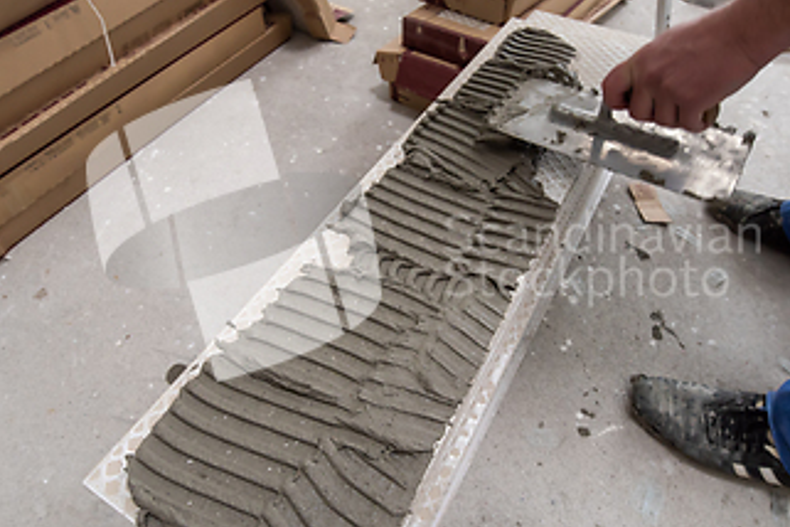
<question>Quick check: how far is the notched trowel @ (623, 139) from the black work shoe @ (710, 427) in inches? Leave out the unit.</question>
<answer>12.6</answer>
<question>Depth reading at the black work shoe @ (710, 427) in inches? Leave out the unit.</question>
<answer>28.1</answer>
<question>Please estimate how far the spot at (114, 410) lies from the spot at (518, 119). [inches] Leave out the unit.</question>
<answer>22.3</answer>
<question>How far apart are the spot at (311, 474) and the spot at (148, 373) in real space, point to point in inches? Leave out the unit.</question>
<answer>13.8</answer>
